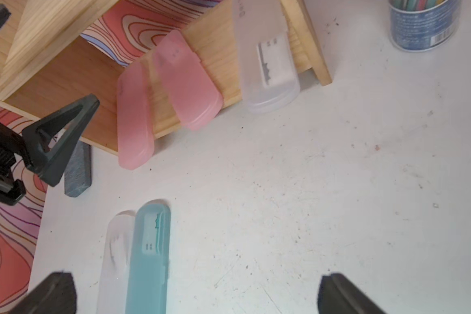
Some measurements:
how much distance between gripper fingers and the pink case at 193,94 36.1 cm
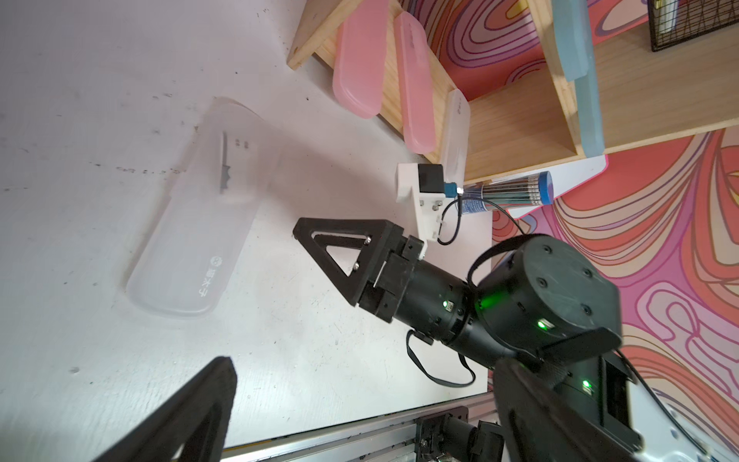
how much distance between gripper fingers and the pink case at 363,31 38.7 cm
